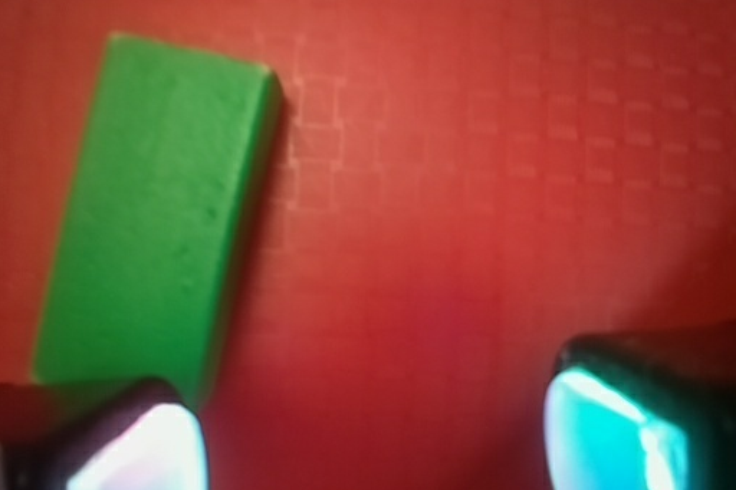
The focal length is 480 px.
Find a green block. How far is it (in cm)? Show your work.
Pixel: (161, 233)
Edge pixels: (66, 204), (242, 248)
Apparent size = sqrt((242 - 66)**2 + (248 - 204)**2) = 181 px
True size ~ 2.9 cm
Depth = focal length * true size / apparent size = 480 * 2.9 / 181 = 7.7 cm
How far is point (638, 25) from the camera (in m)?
0.096
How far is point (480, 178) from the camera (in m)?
0.093
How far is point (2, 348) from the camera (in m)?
0.089
